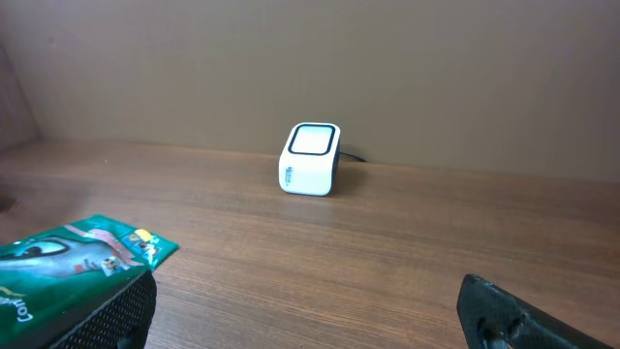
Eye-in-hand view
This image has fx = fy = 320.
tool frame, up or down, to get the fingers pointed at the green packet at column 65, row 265 down
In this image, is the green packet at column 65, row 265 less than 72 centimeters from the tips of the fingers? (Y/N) Y
